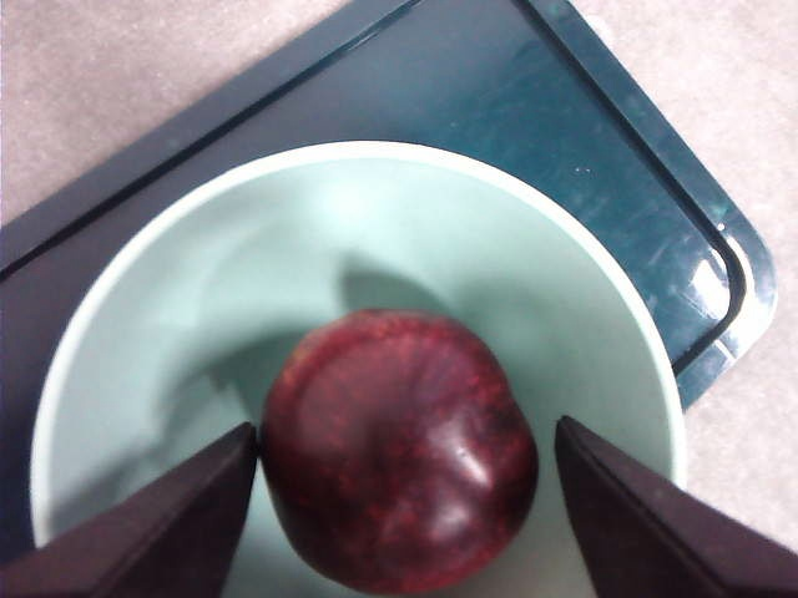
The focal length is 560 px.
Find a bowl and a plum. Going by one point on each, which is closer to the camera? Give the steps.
Bowl: pixel (308, 236), depth ≈ 13.7 cm
Plum: pixel (400, 454), depth ≈ 9.9 cm
Compare the depths: 9.9 < 13.7
Closer to the camera: plum
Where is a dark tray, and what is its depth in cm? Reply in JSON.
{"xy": [508, 84], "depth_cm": 18.6}
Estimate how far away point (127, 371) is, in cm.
11.6
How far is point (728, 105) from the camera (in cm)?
20.2
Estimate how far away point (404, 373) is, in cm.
10.4
